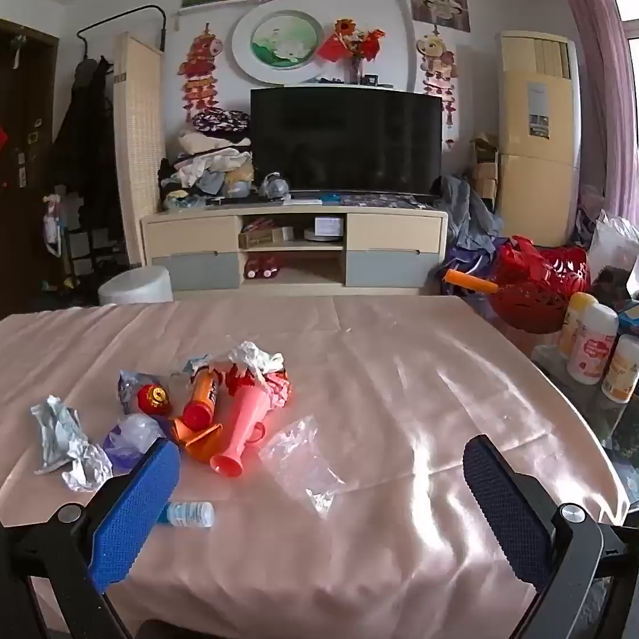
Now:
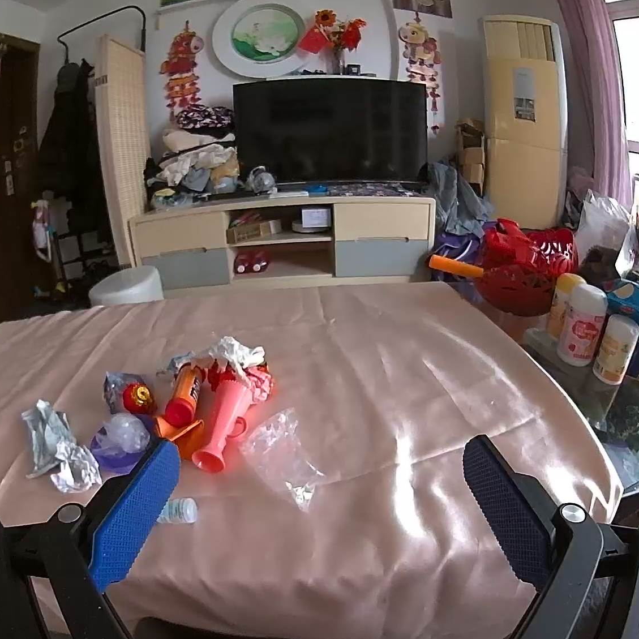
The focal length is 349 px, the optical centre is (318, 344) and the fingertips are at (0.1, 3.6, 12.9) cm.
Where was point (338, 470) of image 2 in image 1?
[357, 478]
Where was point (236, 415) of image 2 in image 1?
[255, 420]
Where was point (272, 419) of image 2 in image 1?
[292, 425]
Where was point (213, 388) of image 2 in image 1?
[230, 392]
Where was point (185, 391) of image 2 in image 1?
[203, 394]
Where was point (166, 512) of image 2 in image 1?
[182, 515]
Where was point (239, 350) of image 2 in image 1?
[259, 356]
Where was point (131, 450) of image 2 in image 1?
[146, 451]
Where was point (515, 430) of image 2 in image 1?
[527, 444]
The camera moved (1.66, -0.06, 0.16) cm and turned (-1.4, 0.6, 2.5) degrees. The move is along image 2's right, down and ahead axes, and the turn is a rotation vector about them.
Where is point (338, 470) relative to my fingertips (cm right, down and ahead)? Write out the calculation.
Same point in image 1: (357, 478)
Lens distortion: small
Without the rotation = (357, 478) rotated by (1.4, -0.6, -2.5) degrees = (359, 466)
Disparity in x = 359 - 338 = 21 px
Pixels from centre = 359 - 318 = 41 px
Depth = (focal length * move right - pixels from centre * move ahead) / disparity = (349 * 1.66 - 41 * 0.16) / 21 = (579.34 - 6.56) / 21 = 572.78 / 21 = 27.3 cm
Right of the camera ~ 1.7 cm
Down from the camera ~ 10.3 cm
From the fingertips = (right, down, depth) - fingertips = (1.7, 10.3, 27.3) - (0.1, 3.6, 12.9) = (1.6, 6.7, 14.4) cm
Is that point where the fingertips would close? no
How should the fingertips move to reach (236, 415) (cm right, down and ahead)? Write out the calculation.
Same point in image 1: (255, 420)
Lens distortion: small
Without the rotation = (255, 420) rotated by (1.4, -0.6, -2.5) degrees = (255, 414)
Disparity in x = 255 - 236 = 19 px
Pixels from centre = 255 - 318 = -63 px
Depth = (focal length * move right - pixels from centre * move ahead) / disparity = (349 * 1.66 - (-63) * 0.16) / 19 = (579.34 - (-10.08)) / 19 = 589.42 / 19 = 31.0 cm
Right of the camera ~ -7.5 cm
Down from the camera ~ 6.5 cm
From the fingertips = (right, down, depth) - fingertips = (-7.5, 6.5, 31.0) - (0.1, 3.6, 12.9) = (-7.6, 2.9, 18.1) cm
Is that point where the fingertips would close? no
